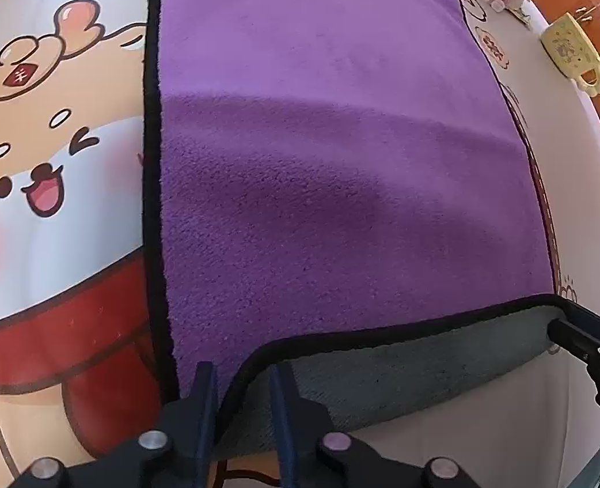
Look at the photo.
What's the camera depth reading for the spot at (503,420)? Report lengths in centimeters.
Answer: 19.2 cm
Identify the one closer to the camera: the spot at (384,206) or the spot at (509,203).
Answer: the spot at (384,206)
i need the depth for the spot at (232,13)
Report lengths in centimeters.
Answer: 17.1 cm
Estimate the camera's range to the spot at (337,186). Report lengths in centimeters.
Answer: 16.6 cm
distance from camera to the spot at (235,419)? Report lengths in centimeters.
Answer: 11.9 cm
